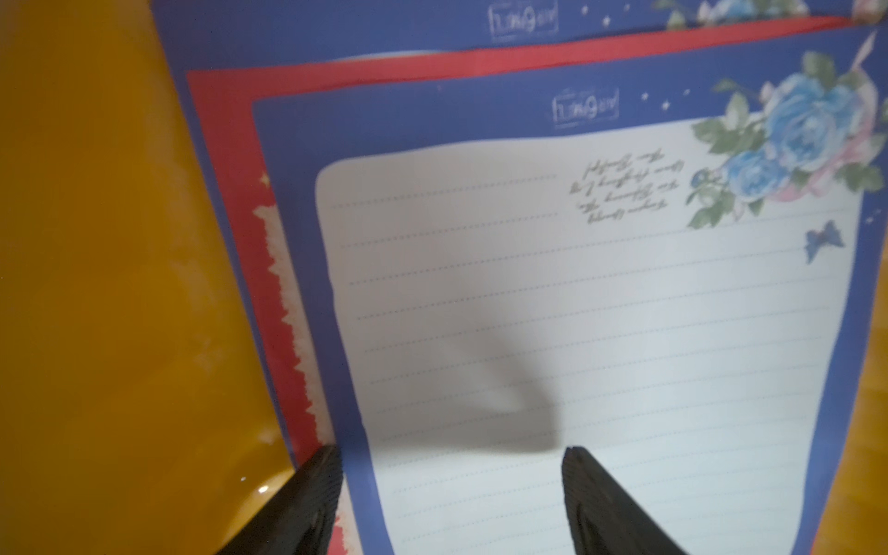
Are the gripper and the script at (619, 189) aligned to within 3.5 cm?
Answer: No.
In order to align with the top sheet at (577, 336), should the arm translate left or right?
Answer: Right.
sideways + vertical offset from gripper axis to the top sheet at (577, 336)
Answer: Right 3.8 cm, up 3.4 cm.
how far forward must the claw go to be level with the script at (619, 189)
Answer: 2.0 cm.
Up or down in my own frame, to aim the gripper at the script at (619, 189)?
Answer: Up.
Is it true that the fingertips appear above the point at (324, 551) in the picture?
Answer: Yes.
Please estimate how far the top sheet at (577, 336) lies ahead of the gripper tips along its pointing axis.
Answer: 1.3 cm.
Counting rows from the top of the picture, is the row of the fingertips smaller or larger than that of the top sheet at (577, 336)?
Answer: Larger.
